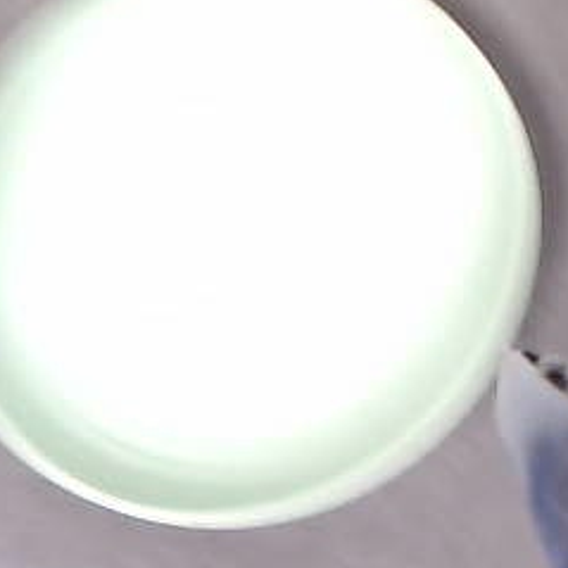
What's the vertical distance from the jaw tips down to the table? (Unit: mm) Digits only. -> 223
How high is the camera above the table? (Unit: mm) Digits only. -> 351
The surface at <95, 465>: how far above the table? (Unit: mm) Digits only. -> 0
